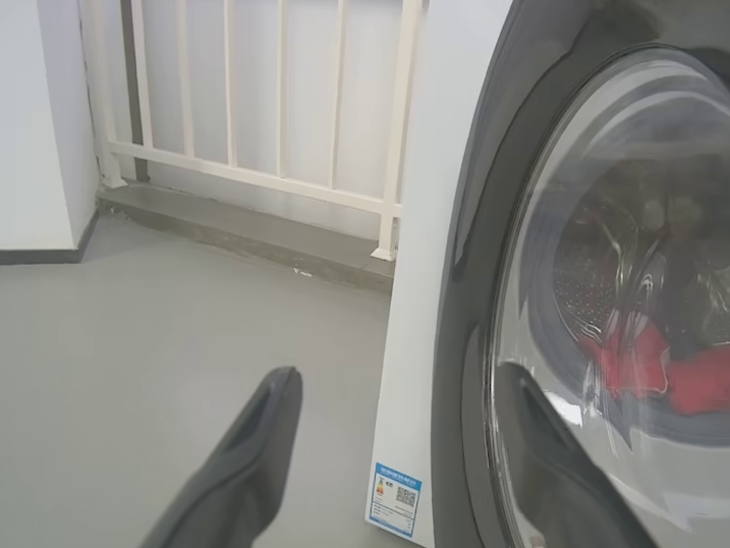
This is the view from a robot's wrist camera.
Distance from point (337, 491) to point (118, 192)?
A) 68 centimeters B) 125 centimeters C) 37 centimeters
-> B
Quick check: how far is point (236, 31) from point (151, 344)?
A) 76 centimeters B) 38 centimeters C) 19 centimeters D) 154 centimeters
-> A
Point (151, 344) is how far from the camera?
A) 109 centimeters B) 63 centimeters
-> A
